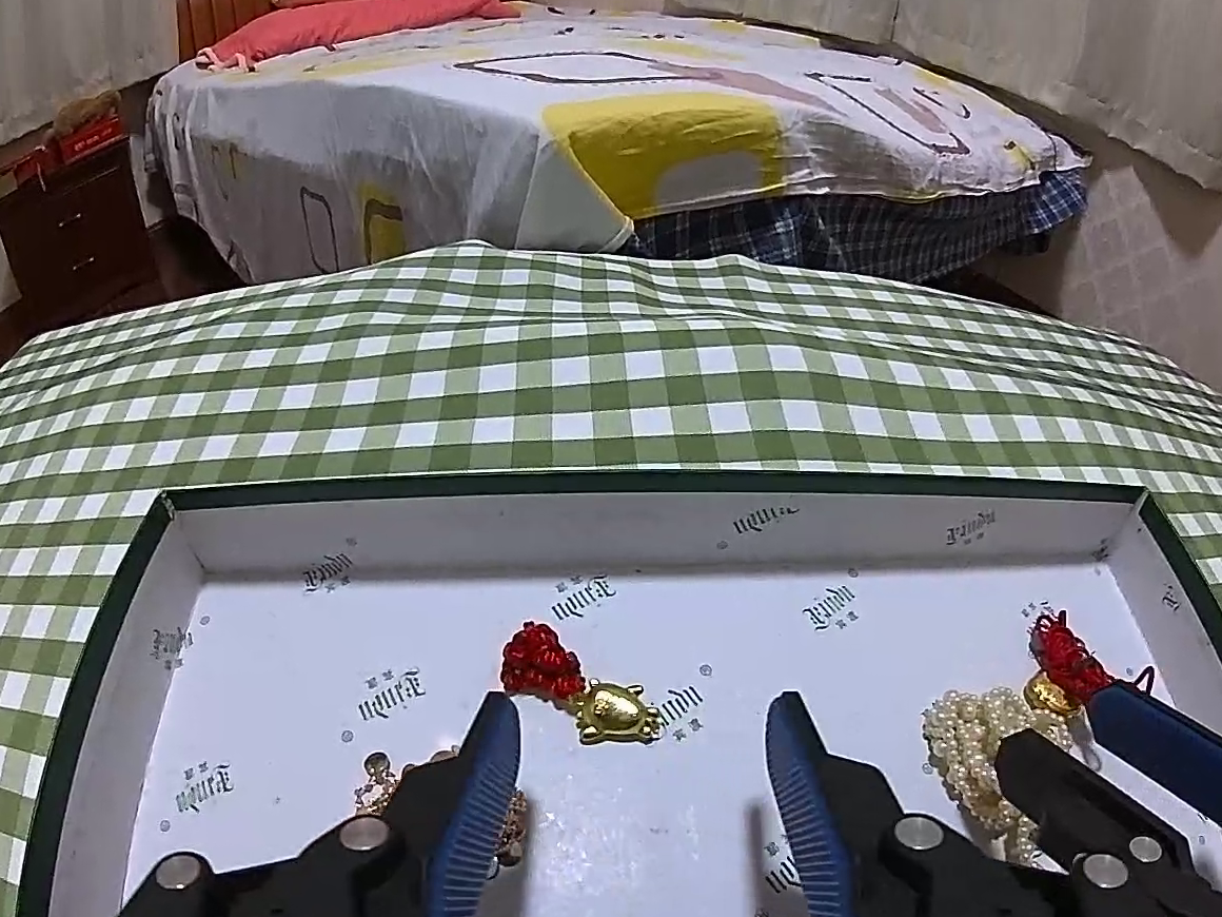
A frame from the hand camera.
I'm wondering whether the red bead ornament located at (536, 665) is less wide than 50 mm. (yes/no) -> yes
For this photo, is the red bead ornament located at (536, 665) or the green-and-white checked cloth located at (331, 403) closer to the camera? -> red bead ornament
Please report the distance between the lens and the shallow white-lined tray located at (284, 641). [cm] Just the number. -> 15.9
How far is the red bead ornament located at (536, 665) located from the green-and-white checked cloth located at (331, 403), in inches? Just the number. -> 6.0
